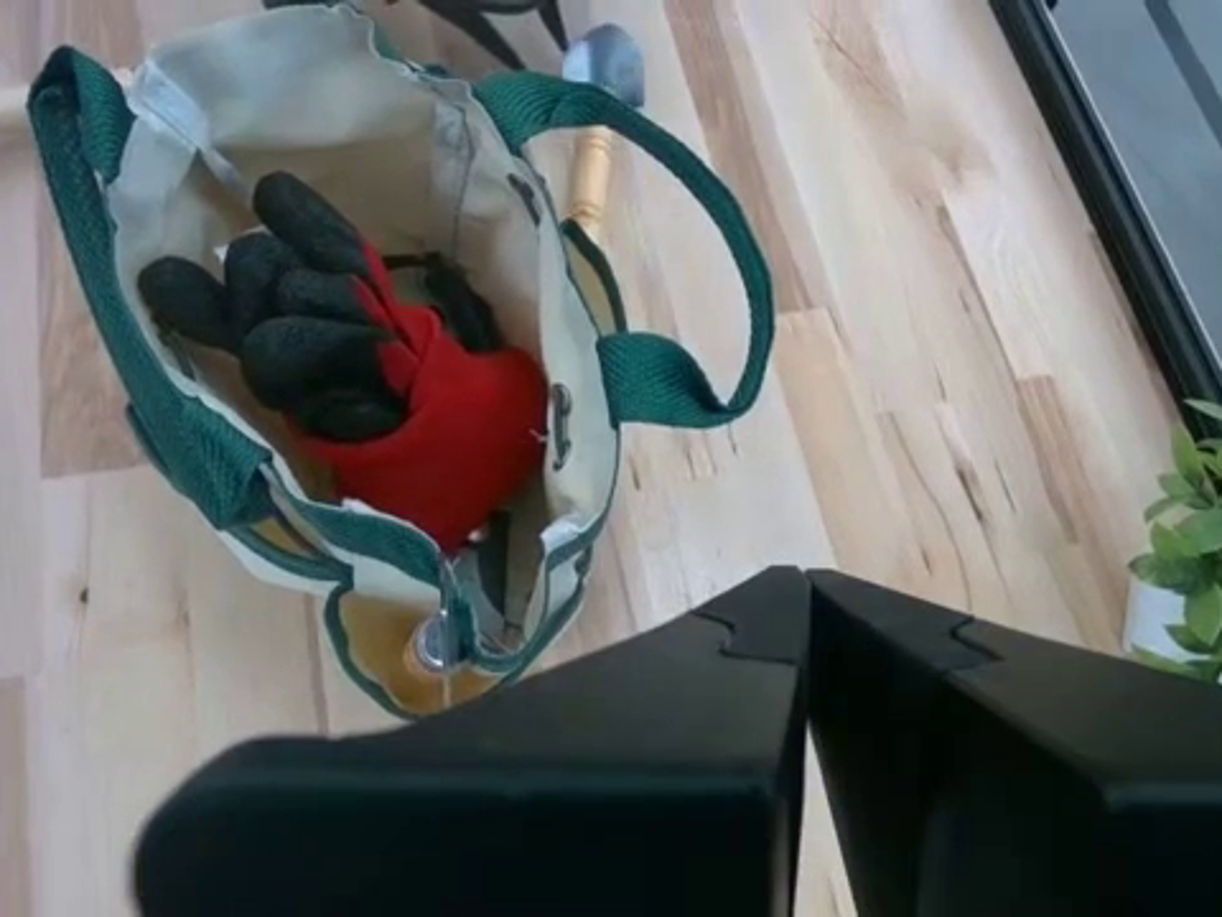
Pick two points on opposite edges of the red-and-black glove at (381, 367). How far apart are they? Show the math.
Physical span ≈ 12.4 cm
Endpoints: (244, 238), (515, 493)
Apparent span = √((515 − 244)² + (493 − 238)²) = 372 px
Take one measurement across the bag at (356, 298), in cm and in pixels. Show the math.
Physical span ≈ 16.5 cm
Endpoints: (167, 477), (582, 86)
Apparent span = √((582 − 167)² + (477 − 86)²) = 570 px
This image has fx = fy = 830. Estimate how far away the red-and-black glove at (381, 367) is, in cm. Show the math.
Depth = focal length × physical span / apparent span = 830 × 12.4 / 372 = 27.7 cm
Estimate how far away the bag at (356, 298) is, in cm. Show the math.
Depth = focal length × physical span / apparent span = 830 × 16.5 / 570 = 24.0 cm
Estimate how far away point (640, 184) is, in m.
0.433
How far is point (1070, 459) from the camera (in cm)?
43.4
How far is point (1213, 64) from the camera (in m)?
2.054
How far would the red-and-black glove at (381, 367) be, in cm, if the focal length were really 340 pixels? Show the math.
Depth = focal length × physical span / apparent span = 340 × 12.4 / 372 = 11.3 cm
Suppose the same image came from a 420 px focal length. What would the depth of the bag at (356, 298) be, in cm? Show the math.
Depth = focal length × physical span / apparent span = 420 × 16.5 / 570 = 12.2 cm
